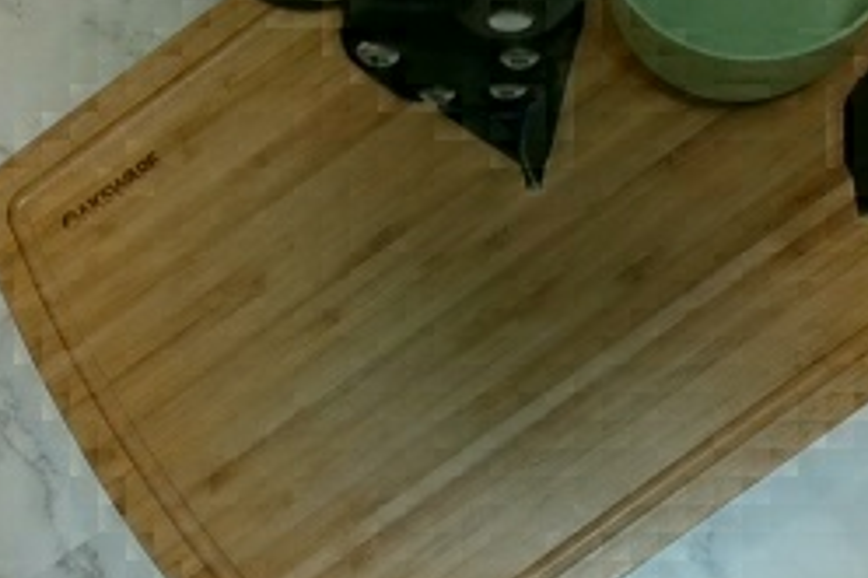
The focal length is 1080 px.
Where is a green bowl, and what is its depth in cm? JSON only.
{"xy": [750, 22], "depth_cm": 42.4}
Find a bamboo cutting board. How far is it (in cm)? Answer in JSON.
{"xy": [505, 376], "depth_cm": 42.7}
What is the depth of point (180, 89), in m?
0.46
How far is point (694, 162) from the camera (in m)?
0.43
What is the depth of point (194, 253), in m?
0.45
